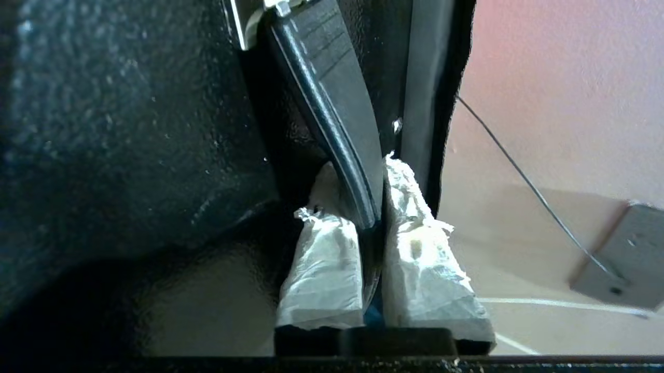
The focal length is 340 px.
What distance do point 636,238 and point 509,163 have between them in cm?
16.7

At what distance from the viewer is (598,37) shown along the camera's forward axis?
32.2 cm

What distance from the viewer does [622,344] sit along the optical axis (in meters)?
0.491

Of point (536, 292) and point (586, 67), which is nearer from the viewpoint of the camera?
point (586, 67)

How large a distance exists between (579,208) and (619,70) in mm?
180

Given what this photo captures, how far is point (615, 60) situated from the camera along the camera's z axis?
32.1cm

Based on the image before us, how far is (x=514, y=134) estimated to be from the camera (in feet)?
1.425

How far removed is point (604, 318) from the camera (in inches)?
19.32

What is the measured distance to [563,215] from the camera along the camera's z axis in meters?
0.448

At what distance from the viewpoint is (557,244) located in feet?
1.567

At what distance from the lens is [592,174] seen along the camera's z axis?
1.291 ft

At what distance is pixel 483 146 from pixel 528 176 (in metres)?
0.071

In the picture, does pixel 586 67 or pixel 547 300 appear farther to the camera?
pixel 547 300

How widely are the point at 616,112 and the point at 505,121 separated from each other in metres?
0.114

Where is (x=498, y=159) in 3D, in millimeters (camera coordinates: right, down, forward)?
(234, -41, 472)

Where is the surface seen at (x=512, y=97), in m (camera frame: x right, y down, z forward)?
(0.221, -0.112, 0.409)

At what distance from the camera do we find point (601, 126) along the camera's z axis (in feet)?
1.178

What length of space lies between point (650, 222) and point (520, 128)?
0.177m

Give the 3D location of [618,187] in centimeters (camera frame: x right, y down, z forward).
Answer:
(32.9, -0.1, 38.0)

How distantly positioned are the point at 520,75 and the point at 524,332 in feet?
1.639
